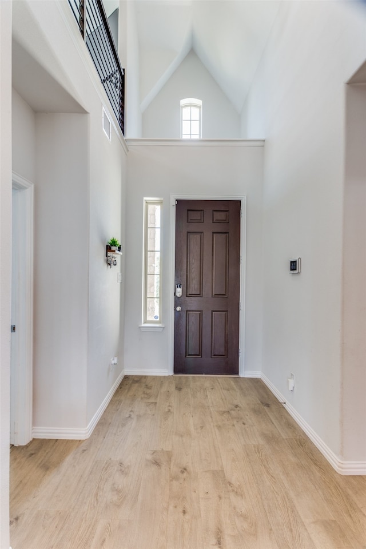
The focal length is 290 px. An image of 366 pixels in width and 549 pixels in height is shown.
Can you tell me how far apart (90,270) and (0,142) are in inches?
46.1

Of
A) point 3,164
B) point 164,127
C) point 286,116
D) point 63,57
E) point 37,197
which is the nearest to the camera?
point 3,164

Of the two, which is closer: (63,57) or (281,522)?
(281,522)

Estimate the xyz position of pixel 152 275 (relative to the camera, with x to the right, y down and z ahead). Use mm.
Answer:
(-384, 11, 3658)

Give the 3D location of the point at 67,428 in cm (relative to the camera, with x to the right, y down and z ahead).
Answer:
(-86, 115, 214)

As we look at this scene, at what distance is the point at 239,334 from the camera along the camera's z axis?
11.6ft

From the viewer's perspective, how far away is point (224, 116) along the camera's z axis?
550 cm

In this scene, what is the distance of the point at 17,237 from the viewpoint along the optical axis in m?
2.04

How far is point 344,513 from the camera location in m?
1.50

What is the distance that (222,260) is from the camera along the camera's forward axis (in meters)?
3.55

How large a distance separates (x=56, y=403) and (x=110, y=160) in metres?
2.15

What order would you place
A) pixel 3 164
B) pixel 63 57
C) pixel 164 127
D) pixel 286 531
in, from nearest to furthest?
pixel 3 164, pixel 286 531, pixel 63 57, pixel 164 127

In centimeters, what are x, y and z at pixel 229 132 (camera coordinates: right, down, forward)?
(90, -273, 552)

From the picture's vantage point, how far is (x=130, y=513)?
1.48m

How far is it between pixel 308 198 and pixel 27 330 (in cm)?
238

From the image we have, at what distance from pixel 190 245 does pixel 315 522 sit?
8.94ft

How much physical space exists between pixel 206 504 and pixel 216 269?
2.41 metres

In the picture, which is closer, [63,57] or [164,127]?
[63,57]

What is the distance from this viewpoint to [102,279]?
2.52 meters

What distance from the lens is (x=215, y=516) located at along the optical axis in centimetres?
146

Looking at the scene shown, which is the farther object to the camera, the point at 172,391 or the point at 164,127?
the point at 164,127

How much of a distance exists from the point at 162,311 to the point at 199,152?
2013 mm

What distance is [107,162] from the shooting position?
2654 millimetres
